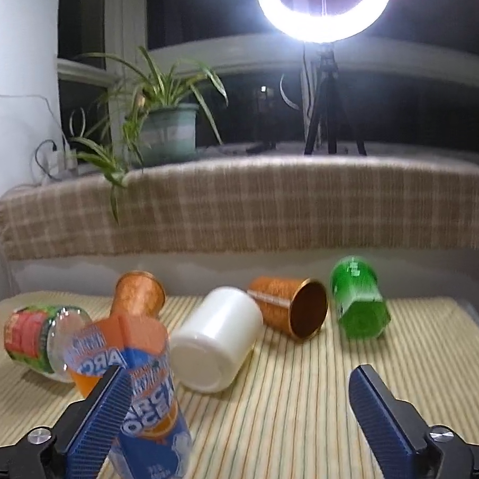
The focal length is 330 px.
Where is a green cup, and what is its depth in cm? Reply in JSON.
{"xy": [358, 299], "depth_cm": 34.1}
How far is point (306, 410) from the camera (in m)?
0.273
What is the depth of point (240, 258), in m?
0.500
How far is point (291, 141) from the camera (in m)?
1.138
